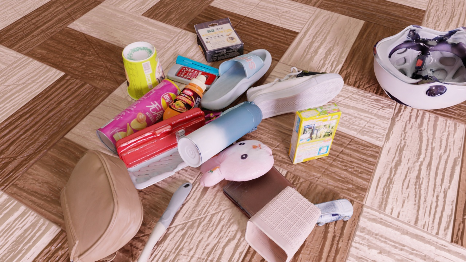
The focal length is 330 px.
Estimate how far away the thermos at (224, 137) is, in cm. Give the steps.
Edge pixels: (180, 157), (260, 109)
Physical size across the view ≈ 19.7 cm
Size in the image = √((260 - 180)² + (157 - 109)²) = 93 px
Depth = focal length × physical size / size in the image = 330 × 19.7 / 93 = 69.9 cm
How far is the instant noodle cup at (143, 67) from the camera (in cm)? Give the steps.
Edge pixels: (132, 42), (148, 91)
Physical size across the view ≈ 13.1 cm
Size in the image = √((148 - 132)² + (91 - 42)²) = 52 px
Depth = focal length × physical size / size in the image = 330 × 13.1 / 52 = 83.1 cm
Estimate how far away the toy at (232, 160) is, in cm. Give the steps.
Edge pixels: (200, 168), (273, 157)
Physical size across the view ≈ 15.4 cm
Size in the image = √((273 - 200)² + (168 - 157)²) = 74 px
Depth = focal length × physical size / size in the image = 330 × 15.4 / 74 = 68.7 cm
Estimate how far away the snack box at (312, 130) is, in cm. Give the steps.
Edge pixels: (335, 103), (293, 163)
Physical size across the view ≈ 15.5 cm
Size in the image = √((335 - 293)² + (163 - 103)²) = 73 px
Depth = focal length × physical size / size in the image = 330 × 15.5 / 73 = 70.1 cm
